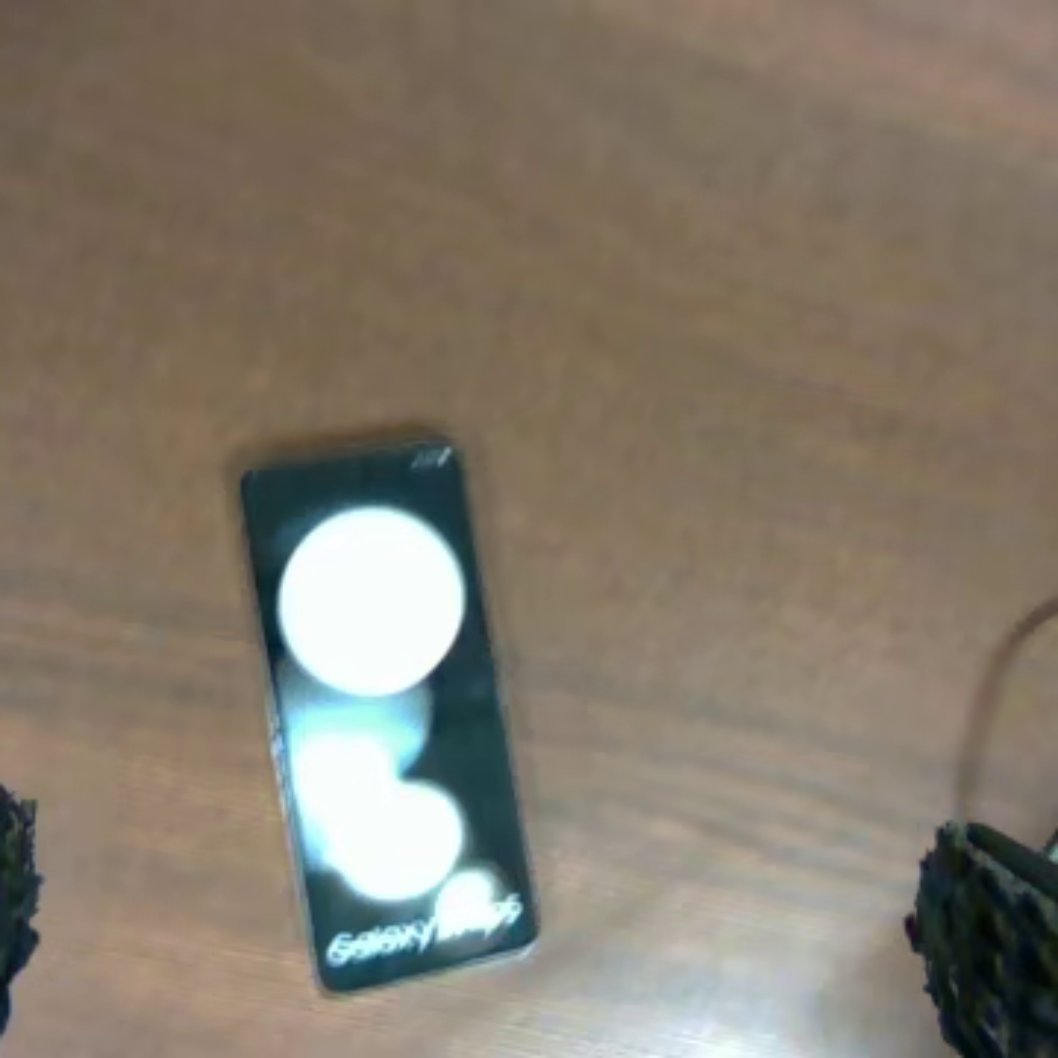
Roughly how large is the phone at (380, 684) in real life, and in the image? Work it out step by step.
Physical size ≈ 16.5 cm
Endpoints: (341, 454), (429, 970)
Size in the image = √((429 − 341)² + (970 − 454)²) = 523 px
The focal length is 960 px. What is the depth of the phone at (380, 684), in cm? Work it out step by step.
Distance from the camera = focal length × physical size / size in the image = 960 × 16.5 / 523 = 30.3 cm
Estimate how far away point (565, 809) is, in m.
0.313
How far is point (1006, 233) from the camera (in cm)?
36.0
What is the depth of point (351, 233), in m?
0.315
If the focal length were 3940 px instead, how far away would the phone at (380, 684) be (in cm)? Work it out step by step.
Distance from the camera = focal length × physical size / size in the image = 3940 × 16.5 / 523 = 124.3 cm
